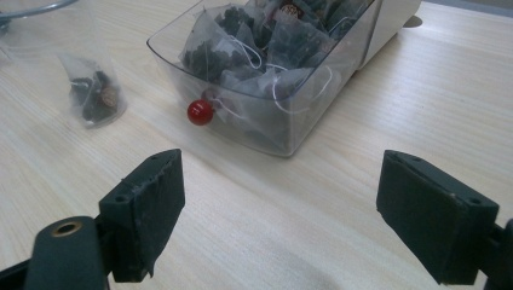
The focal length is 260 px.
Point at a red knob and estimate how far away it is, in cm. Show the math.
Pixel: (200, 111)
Opposite edges: (186, 112), (213, 112)
Size in the image = 213 - 186 = 27 px
Actual size ~ 1.7 cm
Depth = focal length * actual size / size in the image = 260 * 1.7 / 27 = 16.4 cm
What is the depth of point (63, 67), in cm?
17.1
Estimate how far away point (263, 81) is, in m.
0.163
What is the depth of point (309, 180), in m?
0.178
